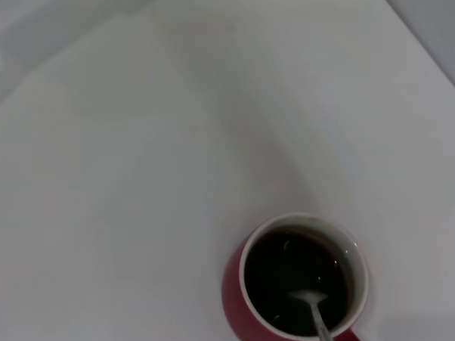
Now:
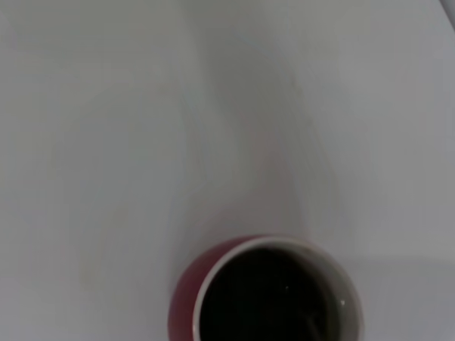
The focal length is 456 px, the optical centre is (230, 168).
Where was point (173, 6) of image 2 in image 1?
[192, 67]
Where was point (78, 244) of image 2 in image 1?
[146, 255]
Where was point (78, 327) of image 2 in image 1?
[155, 318]
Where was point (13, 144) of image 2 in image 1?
[87, 186]
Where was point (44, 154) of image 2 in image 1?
[111, 191]
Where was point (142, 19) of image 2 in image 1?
[170, 80]
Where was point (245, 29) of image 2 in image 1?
[250, 74]
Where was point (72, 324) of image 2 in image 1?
[150, 316]
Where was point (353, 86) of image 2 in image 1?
[344, 104]
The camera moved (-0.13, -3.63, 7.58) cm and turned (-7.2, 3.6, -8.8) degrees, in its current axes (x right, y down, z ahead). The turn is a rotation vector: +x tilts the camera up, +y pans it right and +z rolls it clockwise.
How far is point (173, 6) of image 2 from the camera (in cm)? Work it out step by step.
In image 1: (192, 67)
Lens distortion: small
Corrected for the turn = (192, 67) rotated by (7.2, -3.6, 8.8) degrees = (182, -3)
Parallax in x = 182 − 173 = 9 px, too small to triangulate
Depth ≈ 34.2 cm
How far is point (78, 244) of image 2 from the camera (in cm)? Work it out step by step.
In image 1: (146, 255)
Lens distortion: small
Corrected for the turn = (146, 255) rotated by (7.2, -3.6, 8.8) degrees = (109, 182)
Parallax in y = 182 − 244 = -62 px
Pixels from centre = 182 − 168 = 14 px
Depth = (focal length × move down − pixels from centre × move ahead) ÷ parallax = (456 × (-3.63) − 14 × 7.58) ÷ (-62) = (-1655.28 − 106.12) ÷ (-62) = -1761.4 ÷ (-62) = 28.4 cm
